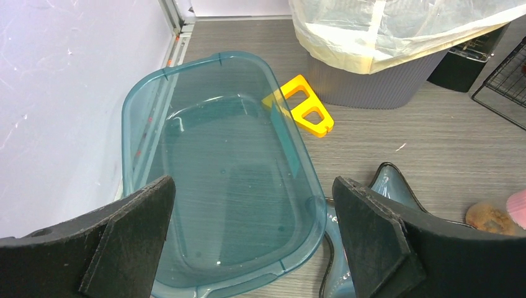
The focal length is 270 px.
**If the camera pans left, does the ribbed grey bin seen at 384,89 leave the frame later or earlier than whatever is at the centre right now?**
earlier

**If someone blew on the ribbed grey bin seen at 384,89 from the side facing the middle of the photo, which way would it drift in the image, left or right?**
right

